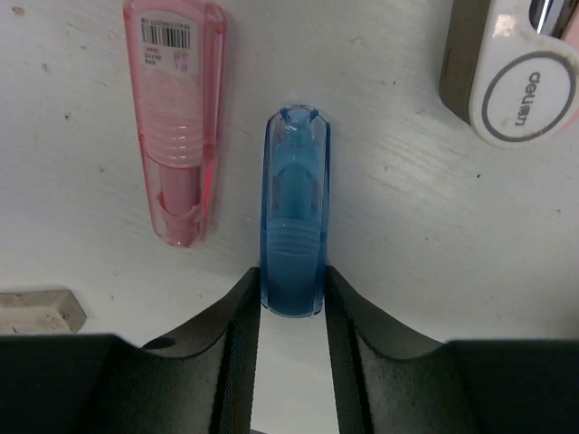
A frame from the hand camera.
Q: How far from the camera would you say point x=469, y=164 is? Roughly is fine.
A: approx. 12 centimetres
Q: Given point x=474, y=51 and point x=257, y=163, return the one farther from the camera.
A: point x=257, y=163
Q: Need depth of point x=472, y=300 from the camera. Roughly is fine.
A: approx. 15 centimetres
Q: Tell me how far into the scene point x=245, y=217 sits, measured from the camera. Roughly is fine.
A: approx. 14 centimetres
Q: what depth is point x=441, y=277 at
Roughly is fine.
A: approx. 15 centimetres
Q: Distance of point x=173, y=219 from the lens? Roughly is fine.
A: approx. 13 centimetres
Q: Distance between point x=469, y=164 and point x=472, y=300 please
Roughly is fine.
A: approx. 6 centimetres
